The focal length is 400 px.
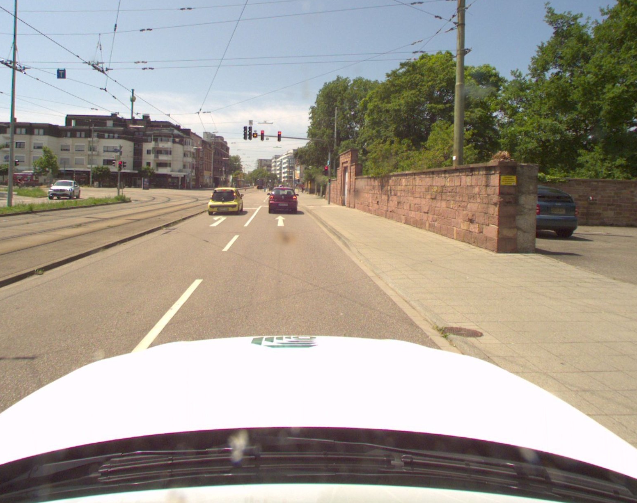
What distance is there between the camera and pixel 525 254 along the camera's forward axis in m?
8.90

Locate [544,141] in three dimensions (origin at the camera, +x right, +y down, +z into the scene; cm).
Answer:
(1627, -805, 2985)

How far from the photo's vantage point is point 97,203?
23.2m

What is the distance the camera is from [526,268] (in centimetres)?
764

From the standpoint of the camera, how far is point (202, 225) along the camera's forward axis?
15.5 meters

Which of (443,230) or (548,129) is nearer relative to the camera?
(443,230)

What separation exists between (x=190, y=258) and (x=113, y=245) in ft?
9.80

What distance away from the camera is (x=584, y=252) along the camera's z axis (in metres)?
9.60

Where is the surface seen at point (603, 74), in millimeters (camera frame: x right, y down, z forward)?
(16356, -10150, 23424)

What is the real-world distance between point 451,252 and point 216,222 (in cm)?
1039

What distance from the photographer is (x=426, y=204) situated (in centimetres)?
1302

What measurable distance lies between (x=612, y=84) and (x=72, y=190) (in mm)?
38359

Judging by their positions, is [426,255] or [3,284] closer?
[3,284]

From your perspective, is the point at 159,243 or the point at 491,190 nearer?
the point at 491,190

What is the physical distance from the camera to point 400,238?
11079mm

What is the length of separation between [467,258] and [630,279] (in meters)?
2.48

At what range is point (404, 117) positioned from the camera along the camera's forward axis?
93.8 feet

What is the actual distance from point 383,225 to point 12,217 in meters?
14.6

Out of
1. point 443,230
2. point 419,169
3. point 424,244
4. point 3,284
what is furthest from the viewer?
point 419,169

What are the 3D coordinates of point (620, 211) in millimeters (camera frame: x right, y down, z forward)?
(12096, -1718, 17400)

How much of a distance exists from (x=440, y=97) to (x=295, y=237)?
22.8 metres

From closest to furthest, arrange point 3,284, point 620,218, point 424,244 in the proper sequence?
point 3,284, point 424,244, point 620,218

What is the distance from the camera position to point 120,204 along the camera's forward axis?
83.7ft
